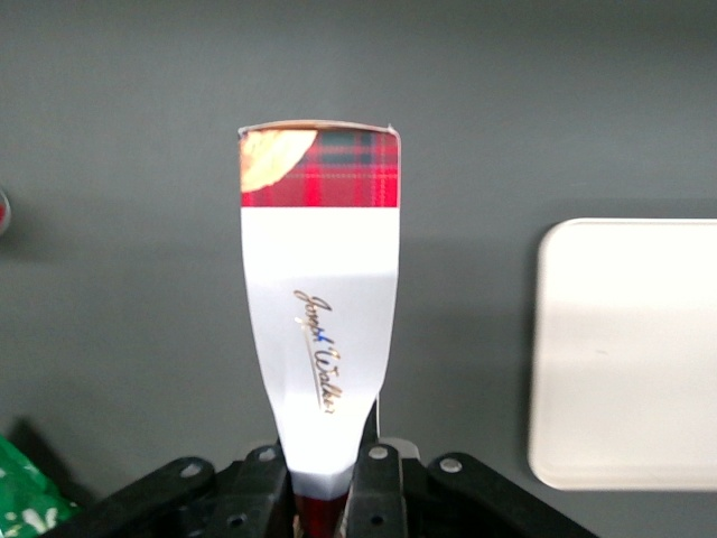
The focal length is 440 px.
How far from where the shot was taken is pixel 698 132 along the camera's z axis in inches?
14.55

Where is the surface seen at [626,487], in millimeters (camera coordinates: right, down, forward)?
(260, 208, 423)

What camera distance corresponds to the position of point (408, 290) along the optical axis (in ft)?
1.274

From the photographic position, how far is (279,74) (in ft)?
1.170

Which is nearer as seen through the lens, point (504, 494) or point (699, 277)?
point (504, 494)

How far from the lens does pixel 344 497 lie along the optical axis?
0.362 feet

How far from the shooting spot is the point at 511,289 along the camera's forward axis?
0.387 m

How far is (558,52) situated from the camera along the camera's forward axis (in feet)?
1.173

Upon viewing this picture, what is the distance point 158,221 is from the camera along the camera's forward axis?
376 mm

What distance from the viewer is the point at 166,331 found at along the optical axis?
0.398 meters

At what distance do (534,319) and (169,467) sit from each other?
0.356 metres

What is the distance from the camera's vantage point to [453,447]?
41.5 centimetres

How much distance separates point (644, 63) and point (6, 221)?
1.830ft

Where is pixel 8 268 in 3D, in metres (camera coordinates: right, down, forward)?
(-0.313, -0.006, 0.382)

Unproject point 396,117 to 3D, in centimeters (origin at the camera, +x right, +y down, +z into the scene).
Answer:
(2.9, -13.2, 36.4)

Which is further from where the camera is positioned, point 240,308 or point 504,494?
point 240,308

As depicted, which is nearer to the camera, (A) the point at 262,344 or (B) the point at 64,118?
(A) the point at 262,344

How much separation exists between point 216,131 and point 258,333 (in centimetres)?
30.7

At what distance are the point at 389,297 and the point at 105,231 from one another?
36.0 centimetres

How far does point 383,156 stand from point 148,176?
33.4cm

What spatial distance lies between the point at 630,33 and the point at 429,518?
1.363 ft
